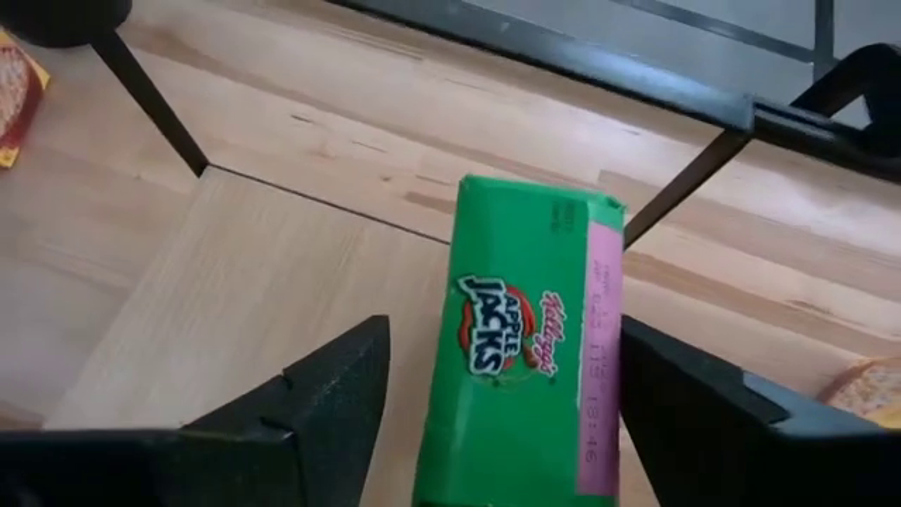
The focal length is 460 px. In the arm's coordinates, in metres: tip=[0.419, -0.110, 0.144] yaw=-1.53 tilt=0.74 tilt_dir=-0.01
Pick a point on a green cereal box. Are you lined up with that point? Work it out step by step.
Green cereal box: pixel (528, 351)
Spot straight below the gripper: (504, 331)
Error right in the image: about 0.002 m
Error up in the image: about -0.009 m
Image right, in the arm's axes = (cos(yaw), sin(yaw)) = (cos(-1.53), sin(-1.53)) = (0.041, -0.999)
Image up, in the arm's axes = (-sin(yaw), cos(yaw)) = (0.999, 0.041)
Move = error right * image right + error up * image up = 0.002 * (0.041, -0.999) + (-0.009) * (0.999, 0.041) = (-0.009, -0.002) m
New position = tip + move = (0.419, -0.110) + (-0.009, -0.002) = (0.410, -0.112) m
Distance to move = sqrt((-0.009)^2 + (-0.002)^2) = 0.009 m
Lined up (within 0.02 m)? 0.009 < 0.02, so yes
